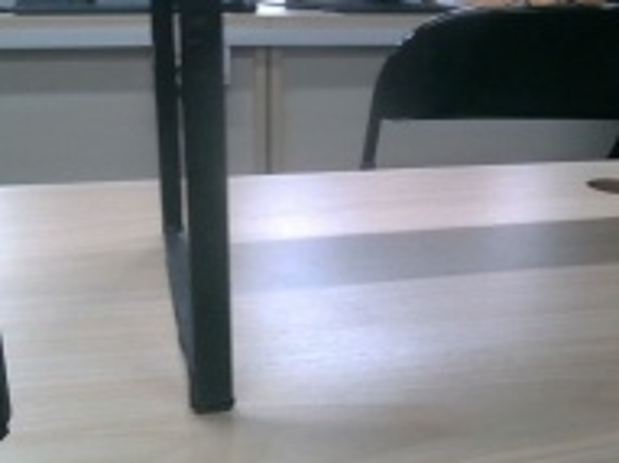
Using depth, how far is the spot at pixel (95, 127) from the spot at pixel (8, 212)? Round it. 108 cm.
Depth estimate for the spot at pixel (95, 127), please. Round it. 156 cm.
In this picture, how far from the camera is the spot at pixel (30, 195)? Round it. 58 cm.
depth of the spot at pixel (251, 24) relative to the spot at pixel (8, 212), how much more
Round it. 107 cm.
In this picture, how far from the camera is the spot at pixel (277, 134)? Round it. 171 cm.
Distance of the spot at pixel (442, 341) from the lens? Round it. 35 cm.
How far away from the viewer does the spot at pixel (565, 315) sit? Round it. 38 cm.
